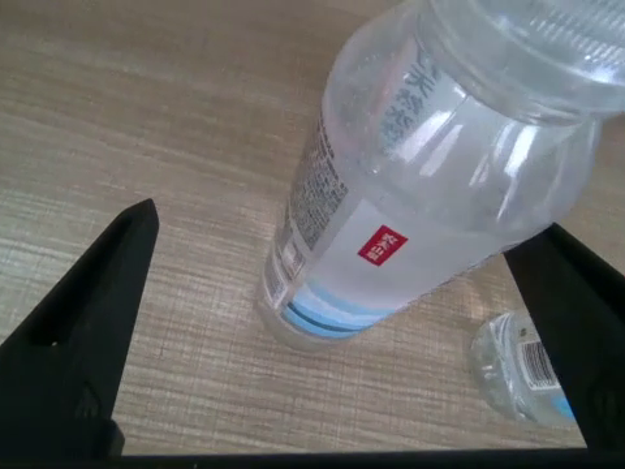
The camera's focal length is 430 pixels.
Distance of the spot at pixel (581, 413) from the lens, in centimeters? 8.7 centimetres.
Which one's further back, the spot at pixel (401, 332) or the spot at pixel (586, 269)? The spot at pixel (401, 332).
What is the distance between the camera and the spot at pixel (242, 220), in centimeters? 23.8 centimetres.
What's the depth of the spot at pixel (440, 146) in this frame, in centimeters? 8.1 centimetres.
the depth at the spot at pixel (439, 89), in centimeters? 7.7 centimetres.
